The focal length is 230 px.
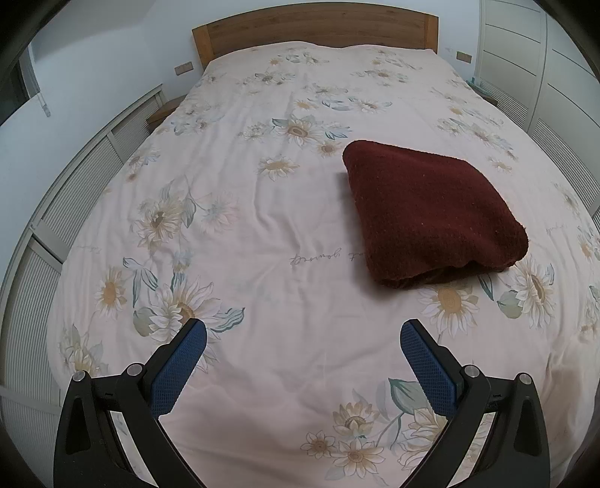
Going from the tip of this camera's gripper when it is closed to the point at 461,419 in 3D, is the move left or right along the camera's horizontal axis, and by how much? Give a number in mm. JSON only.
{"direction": "right", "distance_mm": 46}

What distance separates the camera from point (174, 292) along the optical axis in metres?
0.291

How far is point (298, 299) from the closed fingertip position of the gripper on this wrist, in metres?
0.148

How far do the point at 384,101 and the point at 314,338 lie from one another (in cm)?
74.3

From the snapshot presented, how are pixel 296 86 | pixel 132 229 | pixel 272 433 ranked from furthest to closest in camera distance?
pixel 296 86 > pixel 132 229 > pixel 272 433

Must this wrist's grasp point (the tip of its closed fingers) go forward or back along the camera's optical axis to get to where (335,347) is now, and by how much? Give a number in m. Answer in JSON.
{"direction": "forward", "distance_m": 0.111}

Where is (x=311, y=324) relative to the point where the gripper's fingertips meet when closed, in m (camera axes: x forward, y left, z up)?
(0.129, -0.010, -0.048)

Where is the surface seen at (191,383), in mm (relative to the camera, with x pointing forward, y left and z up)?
(223, 135, -158)

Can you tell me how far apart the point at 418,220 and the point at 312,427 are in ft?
0.831

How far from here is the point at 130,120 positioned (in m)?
1.108

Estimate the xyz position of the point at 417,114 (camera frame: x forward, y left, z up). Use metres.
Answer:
(0.543, -0.348, 0.422)

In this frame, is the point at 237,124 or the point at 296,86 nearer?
the point at 237,124

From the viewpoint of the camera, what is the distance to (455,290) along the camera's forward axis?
259mm

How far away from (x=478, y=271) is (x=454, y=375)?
0.288 metres

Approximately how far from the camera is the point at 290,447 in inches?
7.11

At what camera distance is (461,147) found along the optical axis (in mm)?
433

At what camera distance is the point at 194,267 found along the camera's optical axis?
31.2 centimetres

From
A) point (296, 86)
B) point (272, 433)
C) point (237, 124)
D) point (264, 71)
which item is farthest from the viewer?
point (264, 71)

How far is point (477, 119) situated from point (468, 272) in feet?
2.357

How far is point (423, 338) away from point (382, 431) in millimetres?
183

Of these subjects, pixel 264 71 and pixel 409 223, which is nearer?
pixel 409 223

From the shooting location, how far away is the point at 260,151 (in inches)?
18.39

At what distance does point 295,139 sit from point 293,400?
19.58 inches

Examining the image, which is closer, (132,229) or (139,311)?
(139,311)

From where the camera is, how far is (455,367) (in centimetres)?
6.4

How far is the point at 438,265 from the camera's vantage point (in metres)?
0.232

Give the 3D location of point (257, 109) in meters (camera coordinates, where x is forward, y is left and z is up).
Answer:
(0.635, 0.147, 0.468)
